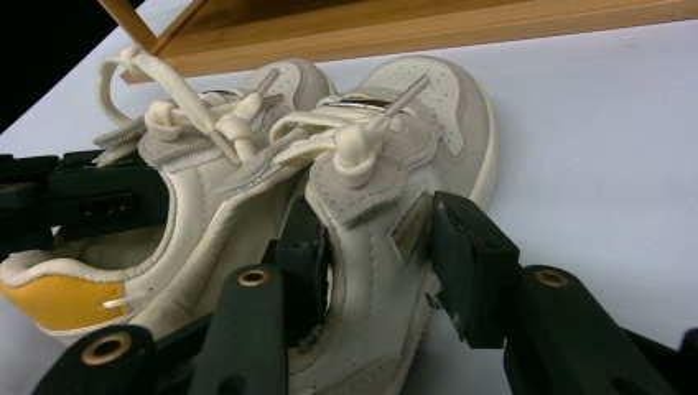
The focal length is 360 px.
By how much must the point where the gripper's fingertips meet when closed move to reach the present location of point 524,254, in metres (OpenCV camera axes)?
(0.053, 0.011, 0.013)

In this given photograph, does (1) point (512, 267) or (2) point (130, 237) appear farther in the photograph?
(2) point (130, 237)

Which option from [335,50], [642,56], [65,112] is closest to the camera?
[642,56]

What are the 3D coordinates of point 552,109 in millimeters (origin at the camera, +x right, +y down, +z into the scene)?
(90, -39, 156)

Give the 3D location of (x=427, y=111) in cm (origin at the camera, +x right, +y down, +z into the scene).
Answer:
(3.0, -3.3, 13.4)

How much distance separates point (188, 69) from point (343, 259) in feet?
0.925

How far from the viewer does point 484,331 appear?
2.92 inches

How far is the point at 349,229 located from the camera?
82 mm

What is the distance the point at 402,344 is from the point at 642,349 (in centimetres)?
4.9

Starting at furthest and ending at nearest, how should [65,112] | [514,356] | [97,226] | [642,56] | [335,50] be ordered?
1. [65,112]
2. [335,50]
3. [642,56]
4. [97,226]
5. [514,356]

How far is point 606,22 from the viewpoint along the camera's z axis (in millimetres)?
171

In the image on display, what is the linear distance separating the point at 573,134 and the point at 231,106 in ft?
0.447

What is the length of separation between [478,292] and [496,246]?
0.010 m

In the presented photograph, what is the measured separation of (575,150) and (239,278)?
0.450ft

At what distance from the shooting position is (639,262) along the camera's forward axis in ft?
0.365

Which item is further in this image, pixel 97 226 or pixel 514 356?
pixel 97 226

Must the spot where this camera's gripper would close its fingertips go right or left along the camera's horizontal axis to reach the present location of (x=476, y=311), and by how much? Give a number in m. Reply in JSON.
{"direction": "right", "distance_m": 0.017}

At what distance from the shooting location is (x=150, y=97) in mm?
306

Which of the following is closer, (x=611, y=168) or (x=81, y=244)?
(x=81, y=244)

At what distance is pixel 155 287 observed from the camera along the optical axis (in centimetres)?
9.8

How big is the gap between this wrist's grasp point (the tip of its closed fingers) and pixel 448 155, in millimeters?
36

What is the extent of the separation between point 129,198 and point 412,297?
0.085 meters

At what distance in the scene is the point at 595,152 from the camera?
13.8cm

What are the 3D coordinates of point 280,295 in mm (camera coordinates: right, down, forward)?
(-12, 18, 65)

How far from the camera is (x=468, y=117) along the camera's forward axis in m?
0.136

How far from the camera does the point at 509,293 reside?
0.071 meters

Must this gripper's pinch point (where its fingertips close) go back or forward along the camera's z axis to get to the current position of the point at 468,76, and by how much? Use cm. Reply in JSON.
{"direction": "forward", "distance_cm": 3.7}
